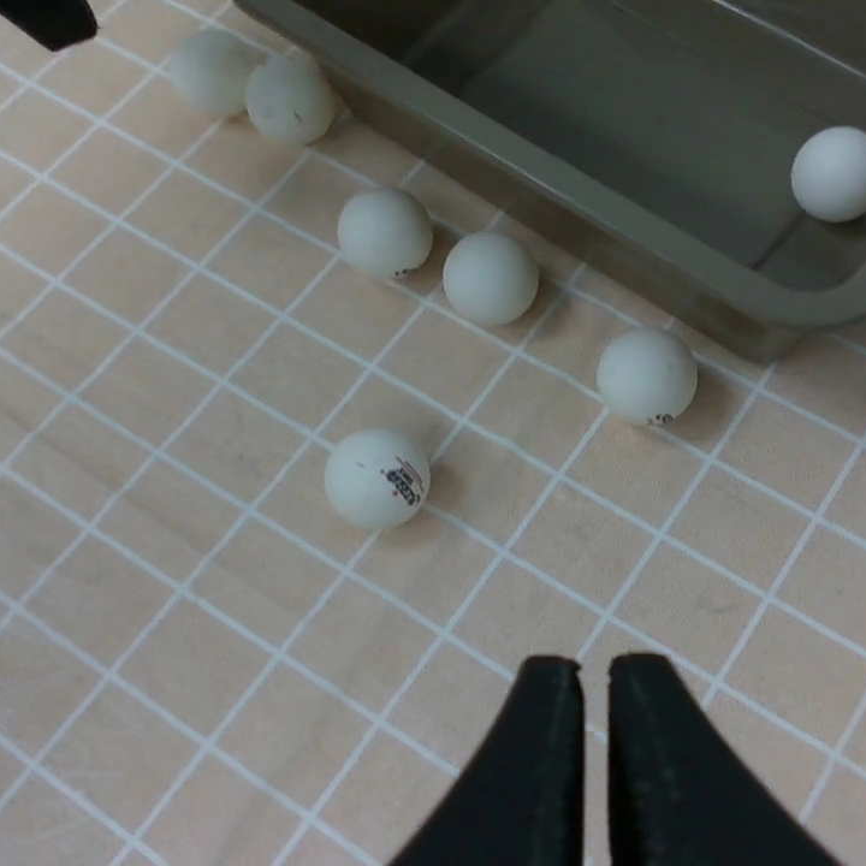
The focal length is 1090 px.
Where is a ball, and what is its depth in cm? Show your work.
Pixel: (646, 374)
Opposite edges: (597, 377), (697, 377)
Span in the image = 697 - 597 = 100 px
Physical span ≈ 3.9 cm
Distance = focal length · physical span / span in the image = 1090 · 3.9 / 100 = 42.5 cm
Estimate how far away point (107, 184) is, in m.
0.507
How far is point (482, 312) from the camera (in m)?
0.450
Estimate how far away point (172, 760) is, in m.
0.392
